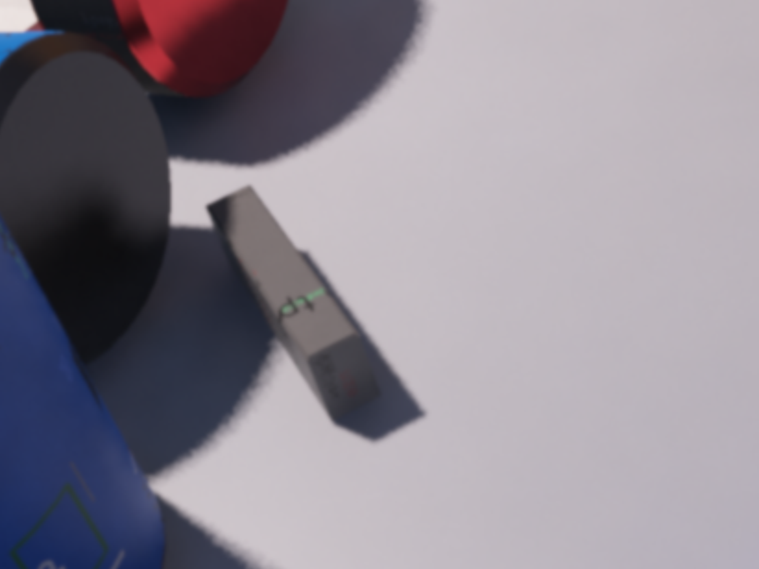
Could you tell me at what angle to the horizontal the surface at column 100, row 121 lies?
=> 90°
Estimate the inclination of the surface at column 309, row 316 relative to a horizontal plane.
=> 0°
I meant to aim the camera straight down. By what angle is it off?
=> 49°
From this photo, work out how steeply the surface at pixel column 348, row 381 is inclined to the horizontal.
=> 90°
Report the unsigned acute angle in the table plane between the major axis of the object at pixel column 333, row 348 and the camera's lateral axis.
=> 65°
